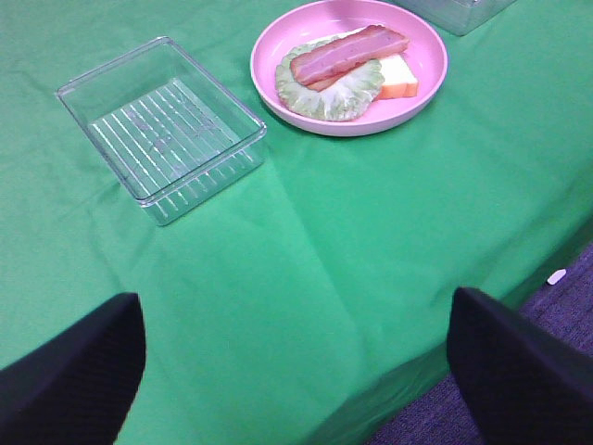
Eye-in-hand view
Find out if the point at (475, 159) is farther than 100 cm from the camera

no

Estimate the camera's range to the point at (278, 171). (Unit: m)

About 0.45 m from the camera.

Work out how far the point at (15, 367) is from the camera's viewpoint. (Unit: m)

Looks like 0.08 m.

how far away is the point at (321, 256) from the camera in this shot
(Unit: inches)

About 15 in from the camera.

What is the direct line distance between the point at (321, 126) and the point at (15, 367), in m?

approx 0.39 m

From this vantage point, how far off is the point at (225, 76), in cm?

I'd estimate 53 cm.

